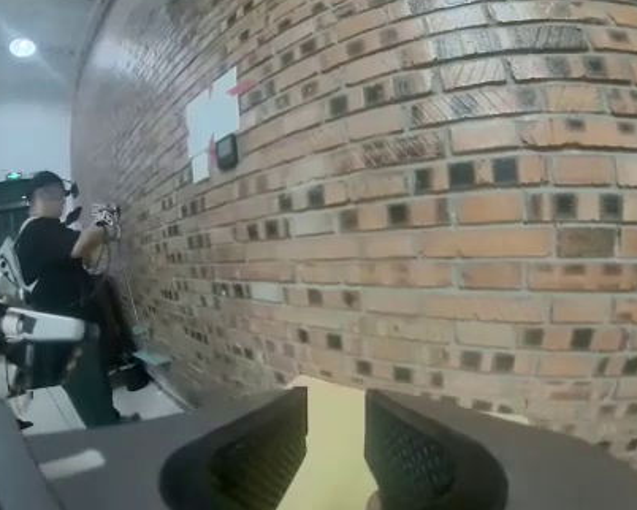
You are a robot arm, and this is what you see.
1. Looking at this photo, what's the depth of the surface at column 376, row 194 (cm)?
Depth: 45.8 cm.
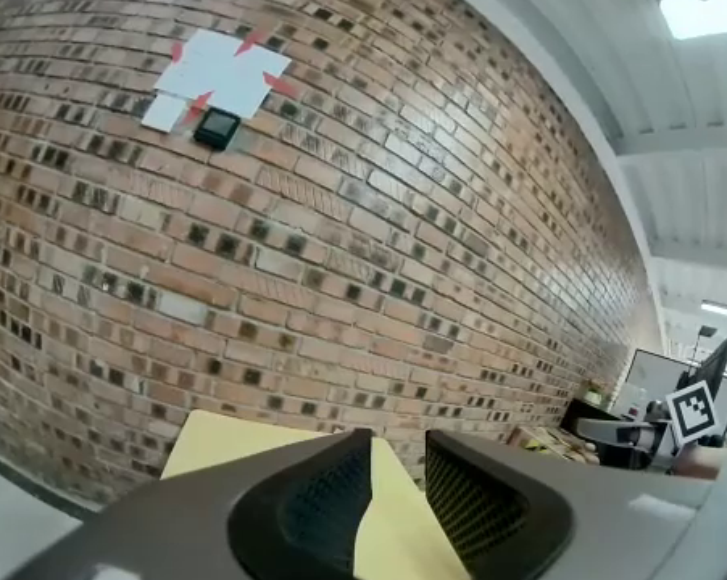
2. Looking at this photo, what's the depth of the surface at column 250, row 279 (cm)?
Depth: 57.7 cm.
